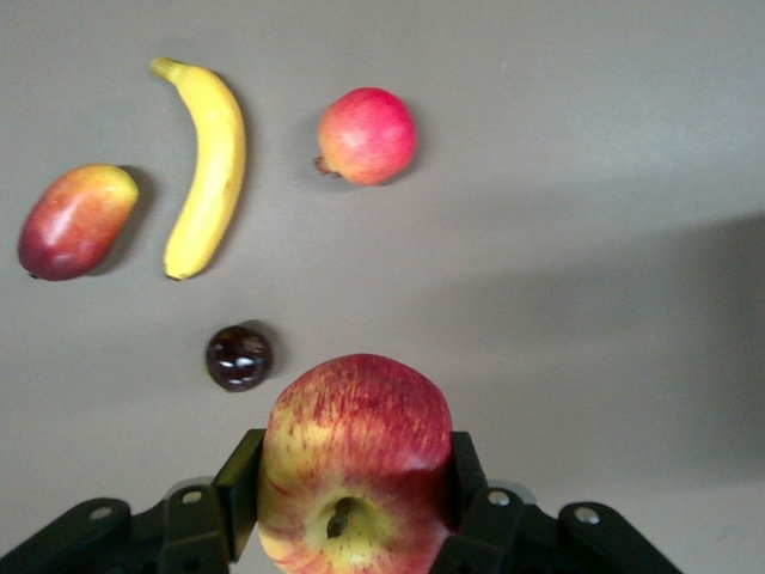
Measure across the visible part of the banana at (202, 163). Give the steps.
True span ≈ 16.4 cm
Opposite edges: (196, 66), (209, 260)
Span in pixels = sqrt((209 - 196)^2 + (260 - 66)^2) = 194 px
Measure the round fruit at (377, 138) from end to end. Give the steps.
True span ≈ 7.7 cm
Opposite edges: (320, 120), (413, 150)
Span in pixels = sqrt((413 - 320)^2 + (150 - 120)^2) = 98 px
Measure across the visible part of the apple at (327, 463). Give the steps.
True span ≈ 5.6 cm
Opposite edges: (261, 463), (448, 463)
Span in pixels = 448 - 261 = 187 px
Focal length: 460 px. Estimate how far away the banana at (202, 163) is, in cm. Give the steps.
Depth = focal length * true span / span in pixels = 460 * 16.4 / 194 = 38.9 cm
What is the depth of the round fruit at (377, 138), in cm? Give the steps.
Depth = focal length * true span / span in pixels = 460 * 7.7 / 98 = 36.1 cm
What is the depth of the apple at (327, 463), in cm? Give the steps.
Depth = focal length * true span / span in pixels = 460 * 5.6 / 187 = 13.8 cm
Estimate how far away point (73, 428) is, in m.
0.471
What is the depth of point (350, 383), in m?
0.145
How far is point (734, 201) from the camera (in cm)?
42.4
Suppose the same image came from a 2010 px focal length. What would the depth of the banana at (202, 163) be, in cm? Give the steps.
Depth = focal length * true span / span in pixels = 2010 * 16.4 / 194 = 169.9 cm
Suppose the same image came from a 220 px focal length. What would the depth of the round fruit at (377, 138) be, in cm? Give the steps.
Depth = focal length * true span / span in pixels = 220 * 7.7 / 98 = 17.3 cm
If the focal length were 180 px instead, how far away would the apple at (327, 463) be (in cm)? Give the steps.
Depth = focal length * true span / span in pixels = 180 * 5.6 / 187 = 5.4 cm
